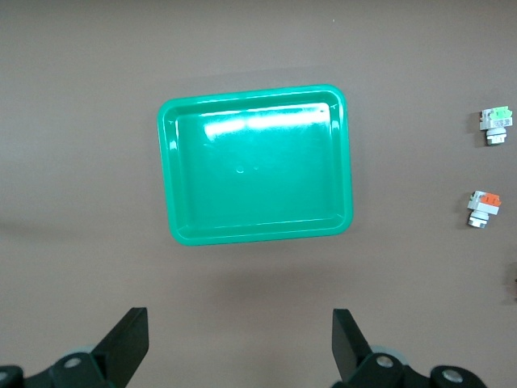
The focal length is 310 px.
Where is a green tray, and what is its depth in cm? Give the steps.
Position in the image: (258, 162)
Edges: (163, 175), (349, 157)
Size in pixels = sqrt((349 - 163)^2 + (175 - 157)^2) = 187 px
Real size: about 33.2 cm
Depth = focal length * real size / size in pixels = 310 * 33.2 / 187 = 55.0 cm
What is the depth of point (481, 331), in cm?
59.7
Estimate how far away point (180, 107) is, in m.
0.55
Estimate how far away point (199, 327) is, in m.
0.62
